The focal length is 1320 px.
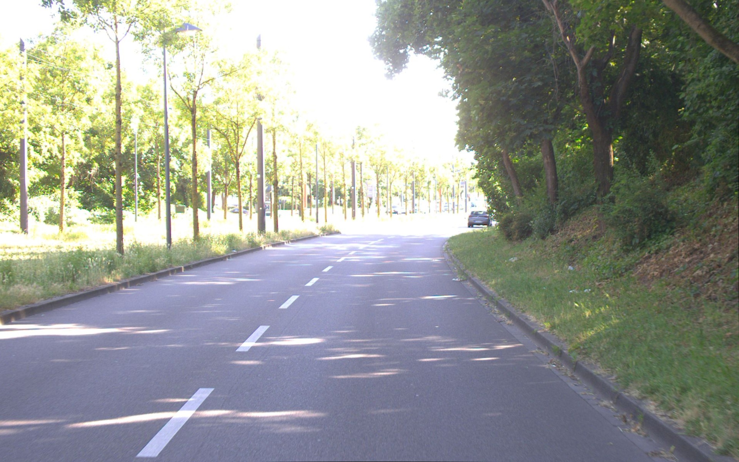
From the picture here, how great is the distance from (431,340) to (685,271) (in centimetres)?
398

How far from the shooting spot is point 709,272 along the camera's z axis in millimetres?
15853

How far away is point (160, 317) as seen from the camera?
18448mm

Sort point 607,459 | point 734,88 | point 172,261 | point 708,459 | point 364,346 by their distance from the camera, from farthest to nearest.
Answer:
1. point 172,261
2. point 734,88
3. point 364,346
4. point 607,459
5. point 708,459

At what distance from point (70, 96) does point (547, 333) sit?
4704 cm

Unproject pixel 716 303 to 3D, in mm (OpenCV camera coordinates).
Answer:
(3524, 778, 13282)

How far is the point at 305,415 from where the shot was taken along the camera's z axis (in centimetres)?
996

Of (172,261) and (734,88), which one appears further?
(172,261)

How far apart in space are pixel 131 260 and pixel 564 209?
13.6 metres

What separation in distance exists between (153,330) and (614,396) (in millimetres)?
7584

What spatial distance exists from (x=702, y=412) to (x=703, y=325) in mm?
3996

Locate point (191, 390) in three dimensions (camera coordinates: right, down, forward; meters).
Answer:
(-1.47, 1.37, 11.03)

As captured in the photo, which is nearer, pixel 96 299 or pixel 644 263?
pixel 644 263

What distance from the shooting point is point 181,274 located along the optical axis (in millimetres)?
29324

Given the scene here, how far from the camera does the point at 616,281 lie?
19140 mm

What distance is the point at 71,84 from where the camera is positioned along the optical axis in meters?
59.5

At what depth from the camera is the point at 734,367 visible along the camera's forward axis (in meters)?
9.91

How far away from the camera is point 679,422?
348 inches

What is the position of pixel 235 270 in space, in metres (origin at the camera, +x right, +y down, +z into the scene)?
(-3.17, 1.06, 31.89)

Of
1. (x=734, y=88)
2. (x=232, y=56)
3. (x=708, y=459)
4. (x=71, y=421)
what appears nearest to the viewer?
(x=708, y=459)

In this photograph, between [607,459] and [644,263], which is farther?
[644,263]

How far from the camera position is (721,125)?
74.0ft

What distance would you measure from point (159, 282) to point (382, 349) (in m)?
12.8
